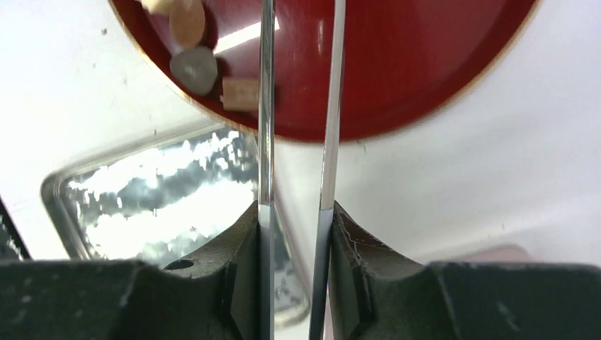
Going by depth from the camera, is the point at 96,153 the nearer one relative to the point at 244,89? No.
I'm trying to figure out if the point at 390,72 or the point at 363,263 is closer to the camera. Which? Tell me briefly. Should be the point at 363,263.
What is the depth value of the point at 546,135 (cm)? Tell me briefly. The camera is 23.6 centimeters from the point at 546,135.
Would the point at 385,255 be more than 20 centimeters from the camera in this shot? No.
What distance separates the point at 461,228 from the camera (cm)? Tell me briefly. Maybe 25.3 centimeters.
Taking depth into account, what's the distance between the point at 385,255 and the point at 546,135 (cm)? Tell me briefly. Roughly 23.4 centimeters in a straight line.
